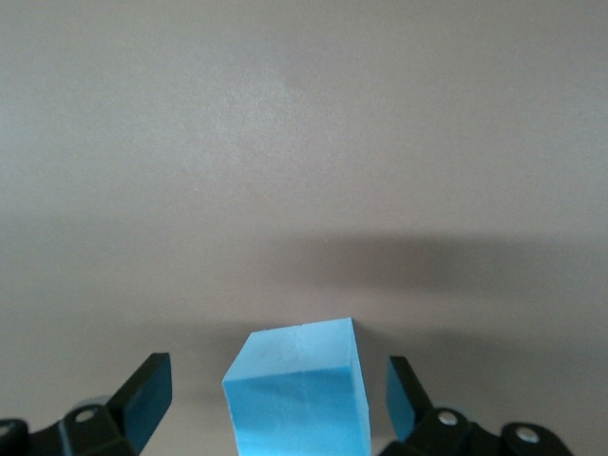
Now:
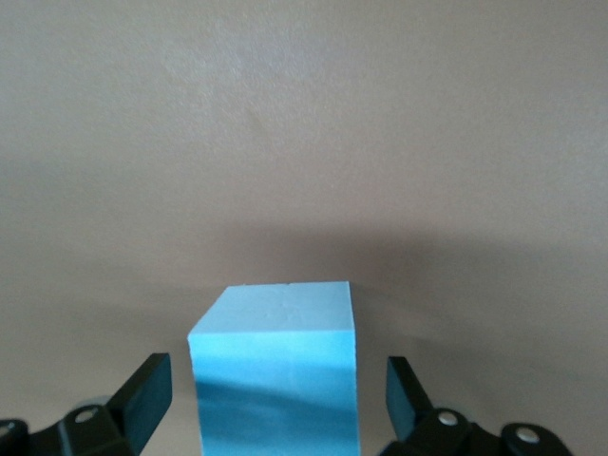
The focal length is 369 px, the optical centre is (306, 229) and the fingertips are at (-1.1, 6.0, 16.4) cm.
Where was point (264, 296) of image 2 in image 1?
[281, 339]
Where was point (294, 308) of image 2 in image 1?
[305, 348]
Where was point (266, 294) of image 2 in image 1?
[282, 337]
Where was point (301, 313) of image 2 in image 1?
[310, 352]
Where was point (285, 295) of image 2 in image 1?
[298, 337]
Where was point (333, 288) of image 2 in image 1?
[338, 326]
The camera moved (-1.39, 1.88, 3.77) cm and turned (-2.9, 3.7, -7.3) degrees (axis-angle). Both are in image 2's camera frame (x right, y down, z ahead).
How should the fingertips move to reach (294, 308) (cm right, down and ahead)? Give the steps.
Same point in image 1: (305, 348)
Lens distortion: small
Corrected for the turn = (305, 348) rotated by (2.9, -3.7, 7.3) degrees = (268, 326)
Shift in x = 268 - 294 = -26 px
Pixels from centre = 268 - 306 = -38 px
Depth = (focal length * move right - pixels from centre * move ahead) / shift = (369 * (-1.39) - (-38) * 3.77) / (-26) = (-512.91 - (-143.26)) / (-26) = -369.65 / (-26) = 14.2 cm
Right of the camera = (x - centre x) * depth / focal length = (294 - 306) * 14.2 / 369 = -0.5 cm
Down from the camera = (y - centre y) * depth / focal length = (308 - 229) * 14.2 / 369 = 3.0 cm
From the fingertips = (right, down, depth) - fingertips = (-0.5, 3.0, 14.2) - (-1.1, 6.0, 16.4) = (0.6, -3.0, -2.2) cm
If I closed now, would that point be between the fingertips? no
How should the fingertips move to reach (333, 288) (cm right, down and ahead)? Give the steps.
Same point in image 1: (338, 326)
Lens distortion: small
Corrected for the turn = (338, 326) rotated by (2.9, -3.7, 7.3) degrees = (303, 308)
Shift in x = 303 - 333 = -30 px
Pixels from centre = 303 - 306 = -3 px
Depth = (focal length * move right - pixels from centre * move ahead) / shift = (369 * (-1.39) - (-3) * 3.77) / (-30) = (-512.91 - (-11.31)) / (-30) = -501.6 / (-30) = 16.7 cm
Right of the camera = (x - centre x) * depth / focal length = (333 - 306) * 16.7 / 369 = 1.2 cm
Down from the camera = (y - centre y) * depth / focal length = (288 - 229) * 16.7 / 369 = 2.7 cm
From the fingertips = (right, down, depth) - fingertips = (1.2, 2.7, 16.7) - (-1.1, 6.0, 16.4) = (2.3, -3.3, 0.3) cm
If I closed now, would that point be between the fingertips? no
